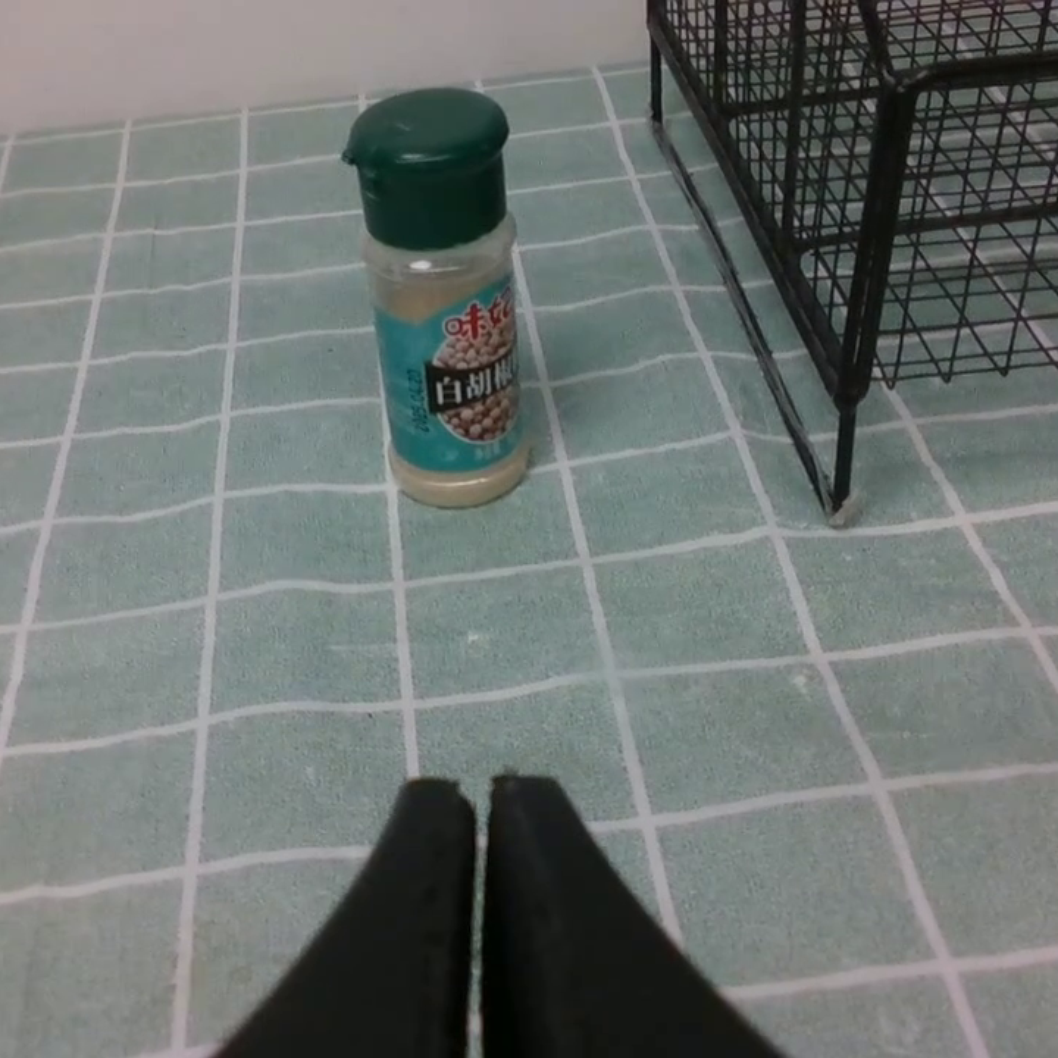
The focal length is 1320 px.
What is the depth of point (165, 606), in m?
0.33
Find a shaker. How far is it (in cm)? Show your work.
Location: (444, 294)
Edges: (422, 88), (447, 508)
Apparent size = sqrt((447 - 422)^2 + (508 - 88)^2) = 421 px
Physical size ≈ 10.6 cm
Distance from the camera = focal length * physical size / apparent size = 1320 * 10.6 / 421 = 33.2 cm
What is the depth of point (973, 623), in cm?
30.7
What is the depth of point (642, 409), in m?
0.38
